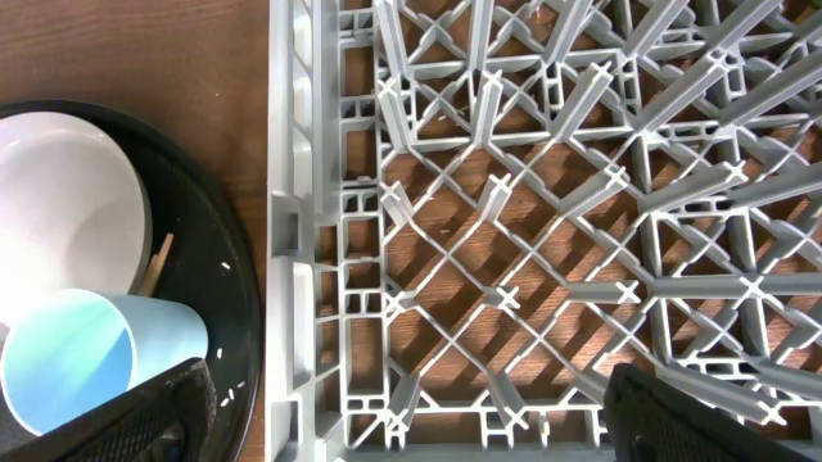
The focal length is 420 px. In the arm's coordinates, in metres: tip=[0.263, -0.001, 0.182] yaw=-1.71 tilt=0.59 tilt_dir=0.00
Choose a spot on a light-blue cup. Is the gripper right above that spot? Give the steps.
Light-blue cup: at (95, 342)
Going straight down, the gripper lands at: (433, 326)
Error right in the image ~ -0.221 m
Error up in the image ~ -0.012 m
Image right, in the arm's axes = (cos(yaw), sin(yaw)) = (cos(-1.71), sin(-1.71)) = (-0.139, -0.990)
Image up, in the arm's axes = (-sin(yaw), cos(yaw)) = (0.990, -0.139)
Move = error right * image right + error up * image up = -0.221 * (-0.139, -0.990) + (-0.012) * (0.990, -0.139) = (0.019, 0.220) m
New position = tip + move = (0.263, -0.001) + (0.019, 0.220) = (0.282, 0.219) m
Length of the move = sqrt(0.019**2 + 0.220**2) = 0.221 m
Lined up (within 0.02 m)? 0.221 >= 0.02, so no
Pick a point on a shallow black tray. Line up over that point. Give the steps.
Shallow black tray: at (193, 213)
Going straight down, the gripper lands at: (433, 326)
Error right in the image ~ -0.182 m
Error up in the image ~ 0.081 m
Image right, in the arm's axes = (cos(yaw), sin(yaw)) = (cos(-1.71), sin(-1.71)) = (-0.139, -0.990)
Image up, in the arm's axes = (-sin(yaw), cos(yaw)) = (0.990, -0.139)
Move = error right * image right + error up * image up = -0.182 * (-0.139, -0.990) + 0.081 * (0.990, -0.139) = (0.105, 0.169) m
New position = tip + move = (0.263, -0.001) + (0.105, 0.169) = (0.368, 0.168) m
Length of the move = sqrt(0.105**2 + 0.169**2) = 0.199 m
Already lined up (within 0.02 m)? 0.199 >= 0.02, so no
